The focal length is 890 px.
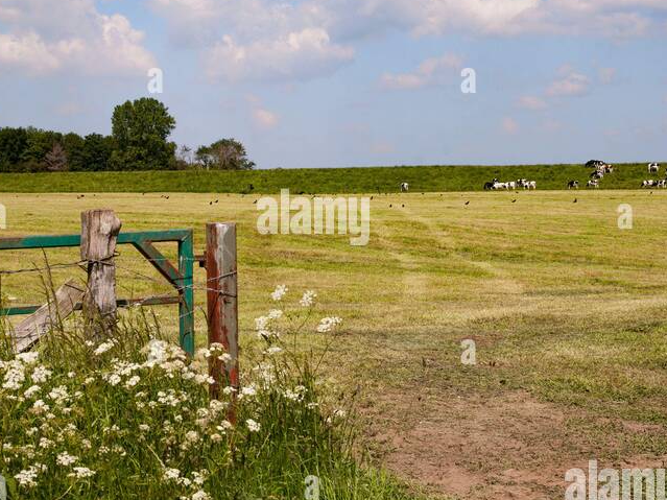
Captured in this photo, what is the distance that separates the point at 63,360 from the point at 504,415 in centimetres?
556

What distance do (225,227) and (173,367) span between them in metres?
1.83

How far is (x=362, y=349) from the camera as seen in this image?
14214 millimetres

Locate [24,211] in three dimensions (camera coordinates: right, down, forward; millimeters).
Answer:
(-15132, -1884, 43299)

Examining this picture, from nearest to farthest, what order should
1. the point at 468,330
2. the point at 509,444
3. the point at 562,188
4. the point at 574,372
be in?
the point at 509,444
the point at 574,372
the point at 468,330
the point at 562,188

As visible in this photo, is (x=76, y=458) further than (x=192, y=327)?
No

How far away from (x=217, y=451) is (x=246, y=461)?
32cm

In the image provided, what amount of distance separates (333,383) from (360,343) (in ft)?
23.5

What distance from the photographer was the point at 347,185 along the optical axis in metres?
76.9

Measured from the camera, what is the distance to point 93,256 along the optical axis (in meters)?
7.77

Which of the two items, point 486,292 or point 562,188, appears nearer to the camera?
point 486,292

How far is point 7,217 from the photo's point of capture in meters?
39.2

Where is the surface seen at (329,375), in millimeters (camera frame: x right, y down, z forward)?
(-59, 1706, 12082)

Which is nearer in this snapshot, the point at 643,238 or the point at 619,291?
the point at 619,291

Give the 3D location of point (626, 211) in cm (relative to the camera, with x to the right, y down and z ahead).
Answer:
(1404, -184, 4303)

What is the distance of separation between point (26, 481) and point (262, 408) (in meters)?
2.50

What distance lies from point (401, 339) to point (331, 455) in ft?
29.1

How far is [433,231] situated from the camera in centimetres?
3509

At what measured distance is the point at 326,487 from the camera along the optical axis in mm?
6019

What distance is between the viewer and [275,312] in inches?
249

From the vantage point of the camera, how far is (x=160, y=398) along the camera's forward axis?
18.3ft

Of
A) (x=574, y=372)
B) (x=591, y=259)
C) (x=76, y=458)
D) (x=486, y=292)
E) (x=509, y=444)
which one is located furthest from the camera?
(x=591, y=259)

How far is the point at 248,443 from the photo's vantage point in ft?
20.4
